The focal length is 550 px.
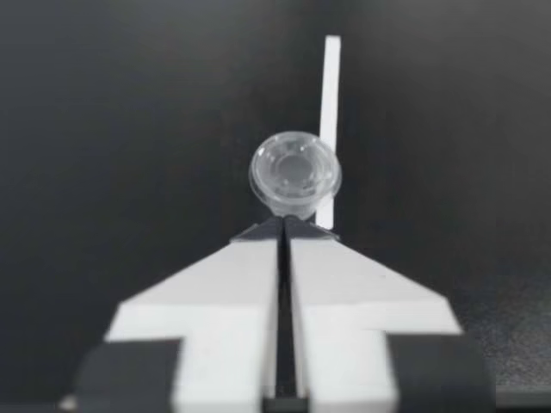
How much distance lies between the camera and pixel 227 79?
342 mm

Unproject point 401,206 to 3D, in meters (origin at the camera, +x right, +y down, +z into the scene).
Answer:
(0.059, 0.001, 0.296)

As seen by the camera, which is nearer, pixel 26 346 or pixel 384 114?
pixel 26 346

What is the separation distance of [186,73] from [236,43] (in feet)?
0.132

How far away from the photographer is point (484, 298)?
27.0 cm

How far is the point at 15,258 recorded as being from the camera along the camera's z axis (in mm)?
278

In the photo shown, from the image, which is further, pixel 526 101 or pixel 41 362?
pixel 526 101

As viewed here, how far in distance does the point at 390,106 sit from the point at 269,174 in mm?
102

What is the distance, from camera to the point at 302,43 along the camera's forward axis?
1.178 ft

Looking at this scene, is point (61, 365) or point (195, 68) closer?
point (61, 365)

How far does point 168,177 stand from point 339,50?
14.1 cm

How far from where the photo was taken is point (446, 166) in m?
0.310

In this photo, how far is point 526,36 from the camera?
366 millimetres

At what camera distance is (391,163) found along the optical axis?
1.018 feet

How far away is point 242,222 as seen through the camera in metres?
0.290

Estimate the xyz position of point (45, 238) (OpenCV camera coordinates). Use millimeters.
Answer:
(-128, 18, 284)

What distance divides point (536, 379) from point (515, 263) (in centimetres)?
5.8

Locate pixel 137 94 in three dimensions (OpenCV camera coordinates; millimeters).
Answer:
(-95, -67, 336)

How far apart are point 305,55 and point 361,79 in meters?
0.040

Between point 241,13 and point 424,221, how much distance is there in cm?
19.3

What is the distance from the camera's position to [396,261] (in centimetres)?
27.9
